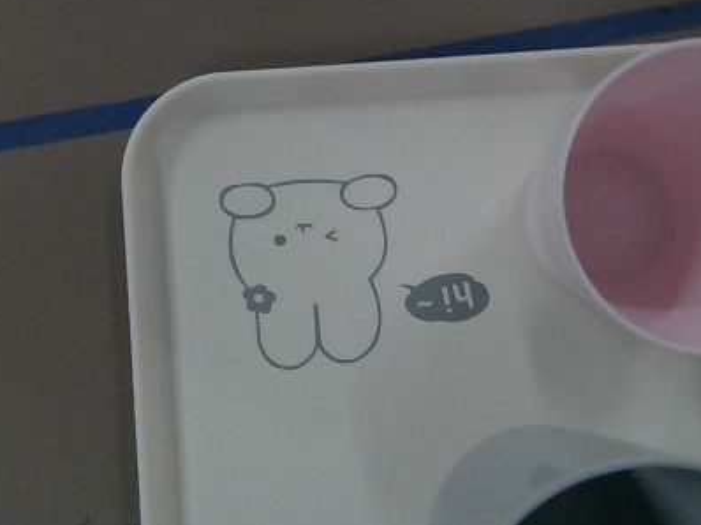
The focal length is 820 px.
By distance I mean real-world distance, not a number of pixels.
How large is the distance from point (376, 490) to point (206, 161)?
0.404 feet

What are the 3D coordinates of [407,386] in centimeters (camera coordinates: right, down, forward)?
(1.9, 4.1, 27.7)

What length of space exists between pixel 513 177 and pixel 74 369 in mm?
160

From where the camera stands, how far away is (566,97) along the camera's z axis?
10.94 inches

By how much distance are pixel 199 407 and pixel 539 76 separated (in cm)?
16.0

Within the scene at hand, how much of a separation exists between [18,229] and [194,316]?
66 millimetres

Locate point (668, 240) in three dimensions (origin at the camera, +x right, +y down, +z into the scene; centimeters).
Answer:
(10.7, -0.7, 27.2)

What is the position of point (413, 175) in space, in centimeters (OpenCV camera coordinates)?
(2.1, -3.0, 27.7)

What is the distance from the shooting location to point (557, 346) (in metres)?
0.277

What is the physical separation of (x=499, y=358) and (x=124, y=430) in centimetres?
12.7

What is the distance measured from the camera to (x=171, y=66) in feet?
0.913

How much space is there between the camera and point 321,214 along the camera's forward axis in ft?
0.909

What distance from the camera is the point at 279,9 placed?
10.97 inches

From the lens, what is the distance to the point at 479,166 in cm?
27.8

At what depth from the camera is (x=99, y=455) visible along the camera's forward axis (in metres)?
0.278

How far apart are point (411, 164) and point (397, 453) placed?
0.317 ft

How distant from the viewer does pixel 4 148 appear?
0.912ft

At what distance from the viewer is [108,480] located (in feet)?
0.911
